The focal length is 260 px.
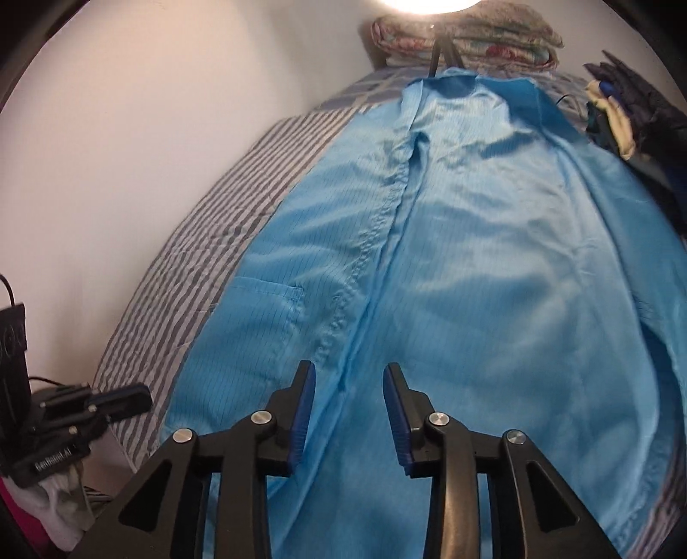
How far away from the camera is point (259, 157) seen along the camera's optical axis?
45.4 cm

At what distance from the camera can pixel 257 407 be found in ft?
0.579

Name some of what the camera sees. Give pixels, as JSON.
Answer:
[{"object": "white wall", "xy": [150, 108]}]

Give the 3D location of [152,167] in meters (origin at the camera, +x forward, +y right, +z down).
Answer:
(0.353, -0.352, -0.240)

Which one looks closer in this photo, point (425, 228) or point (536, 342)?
point (536, 342)

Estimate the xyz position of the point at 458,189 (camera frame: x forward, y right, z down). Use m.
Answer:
(0.229, 0.115, -0.107)

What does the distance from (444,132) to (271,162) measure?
0.971ft

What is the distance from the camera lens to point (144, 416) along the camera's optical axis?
0.727ft

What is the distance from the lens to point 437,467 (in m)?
0.064

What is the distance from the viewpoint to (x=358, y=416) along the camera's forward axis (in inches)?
5.92

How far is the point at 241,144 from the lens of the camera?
51.0 cm

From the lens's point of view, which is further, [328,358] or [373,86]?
[373,86]

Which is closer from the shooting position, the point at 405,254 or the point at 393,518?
the point at 393,518

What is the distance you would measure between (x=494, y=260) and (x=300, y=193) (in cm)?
23.3

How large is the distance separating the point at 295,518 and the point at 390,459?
73mm

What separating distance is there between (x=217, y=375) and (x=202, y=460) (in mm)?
147

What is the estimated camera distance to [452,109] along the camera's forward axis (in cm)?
34.0

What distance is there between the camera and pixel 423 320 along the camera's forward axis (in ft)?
0.563
